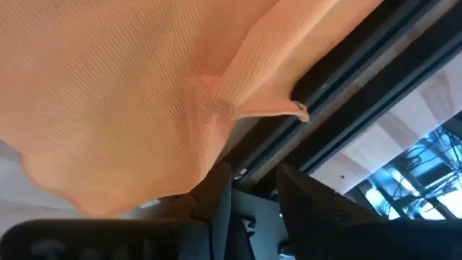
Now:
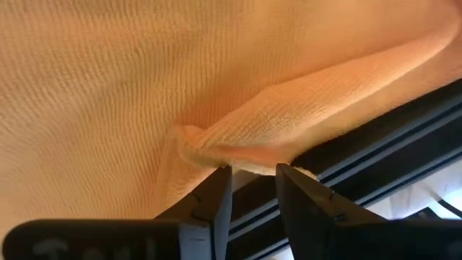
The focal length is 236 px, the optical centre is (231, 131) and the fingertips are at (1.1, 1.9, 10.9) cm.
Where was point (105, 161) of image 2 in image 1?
[146, 112]
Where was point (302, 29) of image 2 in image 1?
out of view
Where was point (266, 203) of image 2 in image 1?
[282, 123]
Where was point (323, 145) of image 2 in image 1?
[322, 60]
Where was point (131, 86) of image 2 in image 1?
[148, 41]
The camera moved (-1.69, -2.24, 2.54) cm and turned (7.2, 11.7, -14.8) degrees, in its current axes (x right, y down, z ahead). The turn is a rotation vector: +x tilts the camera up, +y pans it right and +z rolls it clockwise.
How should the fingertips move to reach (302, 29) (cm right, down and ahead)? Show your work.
In image 1: out of view, so can't triangulate
Estimated depth: about 10.1 cm
Right of the camera = (x - centre x) * depth / focal length = (302 - 231) * 10.1 / 236 = 3.0 cm
Down from the camera = (y - centre y) * depth / focal length = (29 - 131) * 10.1 / 236 = -4.4 cm
From the fingertips = (right, down, depth) - fingertips = (3.0, -4.4, 10.1) - (1.1, 1.9, 10.9) = (1.9, -6.3, -0.8) cm
Would closing now pinch that exact spot? no
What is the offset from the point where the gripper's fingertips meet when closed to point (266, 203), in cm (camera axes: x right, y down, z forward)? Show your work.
In image 1: (282, 123)
Lens distortion: small
Without the rotation = (282, 123) rotated by (-7.2, -11.7, 14.8) degrees = (230, 159)
Disparity in y = 159 - 203 = -44 px
Pixels from centre = 159 - 131 = 28 px
Depth = (focal length * move down - pixels from centre * move ahead) / disparity = (236 * (-2.24) - 28 * 2.54) / (-44) = (-528.64 - 71.12) / (-44) = -599.76 / (-44) = 13.6 cm
Right of the camera = (x - centre x) * depth / focal length = (266 - 231) * 13.6 / 236 = 2.0 cm
Down from the camera = (y - centre y) * depth / focal length = (203 - 131) * 13.6 / 236 = 4.1 cm
From the fingertips = (right, down, depth) - fingertips = (2.0, 4.1, 13.6) - (1.1, 1.9, 10.9) = (0.9, 2.2, 2.7) cm
Would closing now pinch that exact spot? no
